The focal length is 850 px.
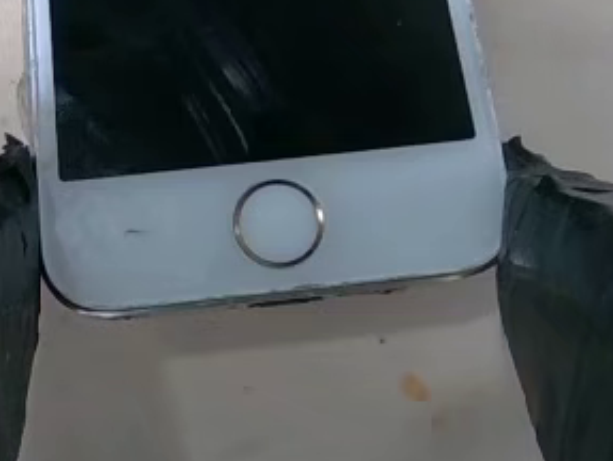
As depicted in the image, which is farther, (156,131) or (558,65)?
(558,65)

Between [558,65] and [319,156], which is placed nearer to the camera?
[319,156]

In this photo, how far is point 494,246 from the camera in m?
0.101

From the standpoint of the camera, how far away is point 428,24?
0.345 ft

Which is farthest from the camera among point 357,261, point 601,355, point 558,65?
point 558,65

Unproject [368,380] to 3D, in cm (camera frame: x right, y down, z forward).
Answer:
(0.8, 1.9, 11.4)

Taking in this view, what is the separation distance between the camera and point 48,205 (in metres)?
0.096

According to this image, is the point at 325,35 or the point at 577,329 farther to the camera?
the point at 325,35

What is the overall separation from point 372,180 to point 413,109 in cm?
1.0

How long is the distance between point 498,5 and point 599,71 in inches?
0.66

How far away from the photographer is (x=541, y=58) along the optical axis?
12.3 cm

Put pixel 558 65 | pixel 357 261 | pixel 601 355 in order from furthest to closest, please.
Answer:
pixel 558 65 → pixel 357 261 → pixel 601 355

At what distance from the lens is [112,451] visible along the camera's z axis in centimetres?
10.9

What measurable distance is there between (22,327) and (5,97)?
0.040 meters

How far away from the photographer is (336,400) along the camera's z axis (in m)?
0.113

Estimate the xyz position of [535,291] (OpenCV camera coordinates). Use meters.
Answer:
(0.023, 0.006, 0.094)

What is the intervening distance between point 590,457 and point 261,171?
0.144 feet

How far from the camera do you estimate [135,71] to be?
10.0 centimetres

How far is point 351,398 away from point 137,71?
1.97 inches

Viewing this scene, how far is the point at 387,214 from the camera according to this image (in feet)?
0.329

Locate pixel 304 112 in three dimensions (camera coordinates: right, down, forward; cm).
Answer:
(0.0, -1.4, 10.1)

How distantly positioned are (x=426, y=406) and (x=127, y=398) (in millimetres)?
38

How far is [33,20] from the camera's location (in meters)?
0.101
